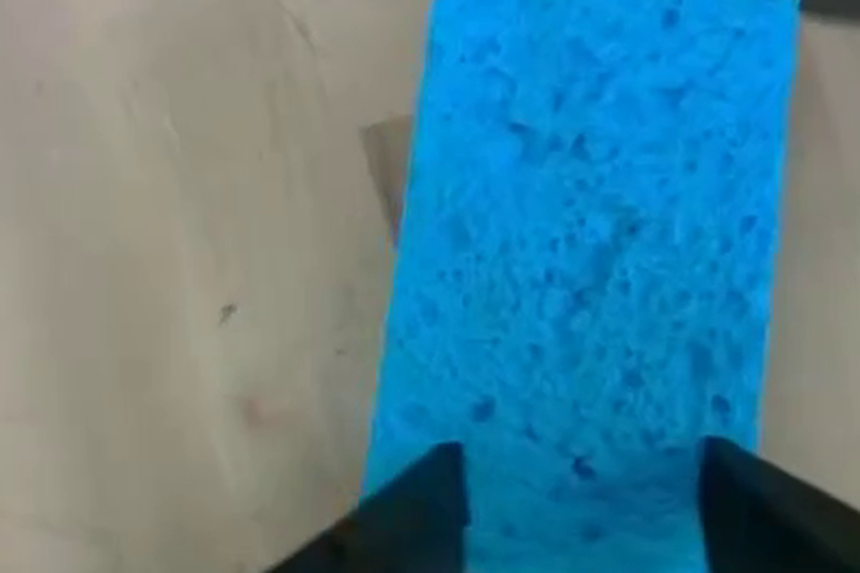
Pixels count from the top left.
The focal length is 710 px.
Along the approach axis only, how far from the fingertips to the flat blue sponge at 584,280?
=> 0.7in
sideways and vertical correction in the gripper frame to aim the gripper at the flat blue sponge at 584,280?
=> left by 0.1in, up by 1.1in
